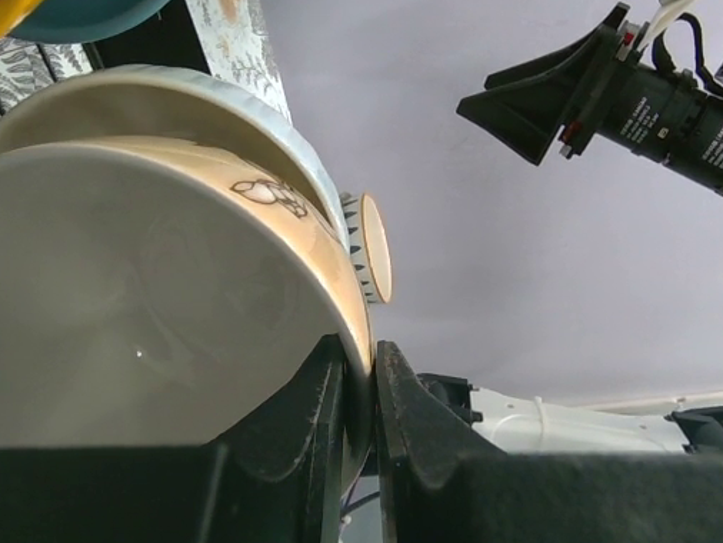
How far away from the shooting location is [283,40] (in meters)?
0.636

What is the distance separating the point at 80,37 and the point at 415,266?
612mm

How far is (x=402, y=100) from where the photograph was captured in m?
0.656

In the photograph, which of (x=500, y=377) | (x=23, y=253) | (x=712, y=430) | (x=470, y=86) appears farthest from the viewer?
(x=500, y=377)

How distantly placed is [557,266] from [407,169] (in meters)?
0.238

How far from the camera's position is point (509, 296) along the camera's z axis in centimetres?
76.3

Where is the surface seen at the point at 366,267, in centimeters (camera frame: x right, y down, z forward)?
(0.5, -0.3, 51.1)

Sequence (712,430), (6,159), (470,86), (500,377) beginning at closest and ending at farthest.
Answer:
(6,159) < (712,430) < (470,86) < (500,377)

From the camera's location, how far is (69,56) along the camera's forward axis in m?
0.259

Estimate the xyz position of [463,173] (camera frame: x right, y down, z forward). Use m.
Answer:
(0.125, -0.120, 0.689)

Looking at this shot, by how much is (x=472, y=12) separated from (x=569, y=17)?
10.4 cm

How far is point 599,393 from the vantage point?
2.701 feet

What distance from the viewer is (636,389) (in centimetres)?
81.3

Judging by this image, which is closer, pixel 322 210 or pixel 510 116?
pixel 322 210

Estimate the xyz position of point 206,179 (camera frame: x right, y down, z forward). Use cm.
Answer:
(-3.0, -1.8, 11.0)

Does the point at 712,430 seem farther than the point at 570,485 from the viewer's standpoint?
Yes

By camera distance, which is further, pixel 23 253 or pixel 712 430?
pixel 712 430

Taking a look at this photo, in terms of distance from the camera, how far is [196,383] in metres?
0.175

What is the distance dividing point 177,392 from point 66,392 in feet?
0.102

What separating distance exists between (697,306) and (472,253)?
1.031 feet

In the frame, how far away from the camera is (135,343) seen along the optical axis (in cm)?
17.2

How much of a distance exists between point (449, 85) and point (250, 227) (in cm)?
58.5

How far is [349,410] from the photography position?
0.124 meters
